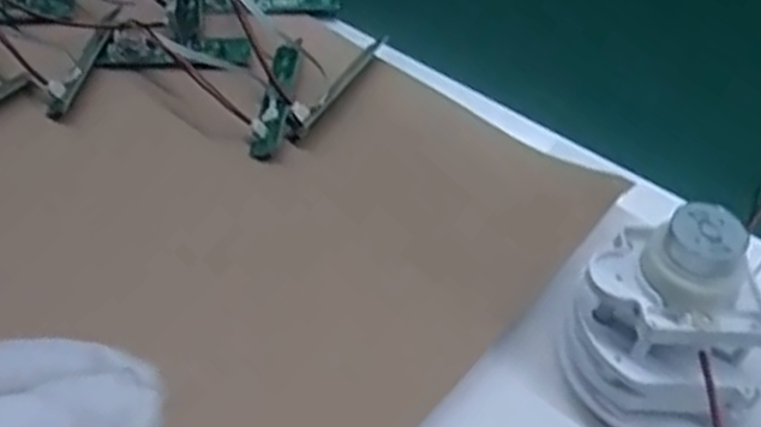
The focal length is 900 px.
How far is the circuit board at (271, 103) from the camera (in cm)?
45.3
